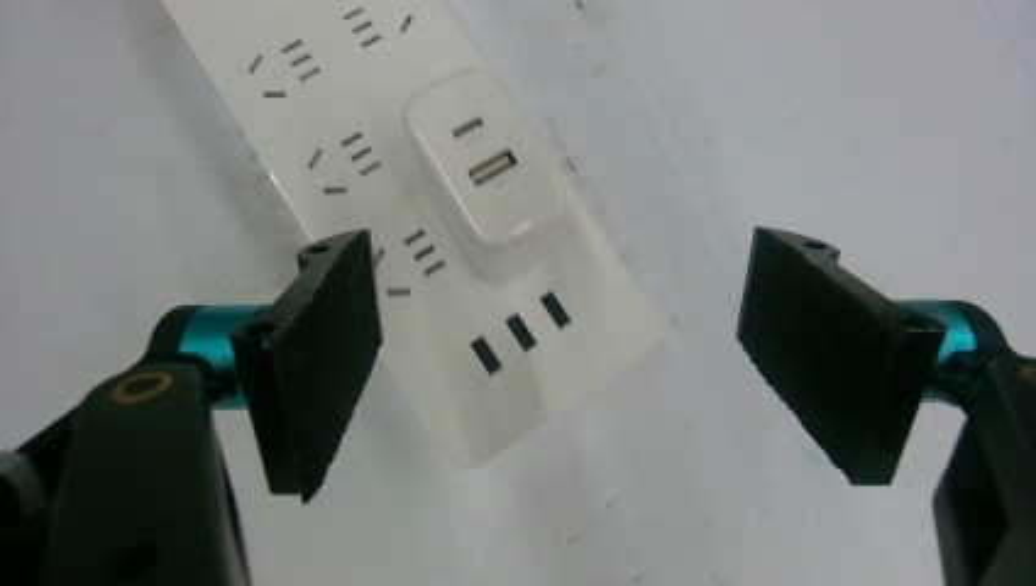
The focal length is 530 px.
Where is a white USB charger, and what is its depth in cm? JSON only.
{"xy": [485, 177], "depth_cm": 18.6}
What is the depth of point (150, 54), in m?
0.217
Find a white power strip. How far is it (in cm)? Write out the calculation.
Position in the image: (404, 220)
Edge pixels: (315, 238), (512, 105)
Size in pixels = sqrt((512 - 315)^2 + (238 - 105)^2) = 238 px
True size ≈ 8.3 cm
Distance = focal length * true size / size in pixels = 530 * 8.3 / 238 = 18.5 cm
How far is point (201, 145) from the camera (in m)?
0.212
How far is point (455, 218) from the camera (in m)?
0.184
